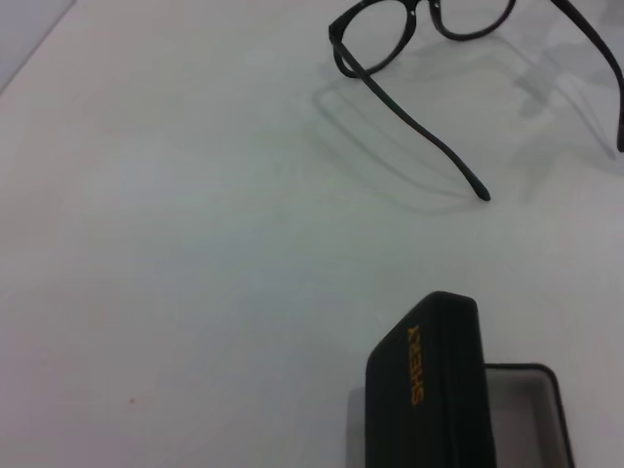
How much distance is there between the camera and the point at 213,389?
0.29 metres

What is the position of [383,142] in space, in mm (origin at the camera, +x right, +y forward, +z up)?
(49, 379, 60)

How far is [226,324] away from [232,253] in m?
0.04

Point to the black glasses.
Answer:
[363,70]

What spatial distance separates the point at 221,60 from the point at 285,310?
23.1 cm

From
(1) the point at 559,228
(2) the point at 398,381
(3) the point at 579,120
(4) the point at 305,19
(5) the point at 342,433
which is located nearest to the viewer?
(2) the point at 398,381

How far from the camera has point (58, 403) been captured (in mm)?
292

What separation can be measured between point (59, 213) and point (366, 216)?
0.19m

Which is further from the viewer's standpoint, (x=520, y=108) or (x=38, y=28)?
(x=38, y=28)

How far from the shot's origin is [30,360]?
309mm

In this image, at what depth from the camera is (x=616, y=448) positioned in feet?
0.81

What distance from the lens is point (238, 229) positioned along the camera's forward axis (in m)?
0.35

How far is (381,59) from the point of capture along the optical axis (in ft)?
1.42

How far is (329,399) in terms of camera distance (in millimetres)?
276

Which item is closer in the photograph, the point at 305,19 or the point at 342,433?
the point at 342,433

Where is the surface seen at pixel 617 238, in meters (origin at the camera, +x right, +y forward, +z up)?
(0.163, 0.313, -0.001)

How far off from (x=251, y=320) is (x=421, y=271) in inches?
3.68

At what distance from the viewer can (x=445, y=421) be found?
182 mm
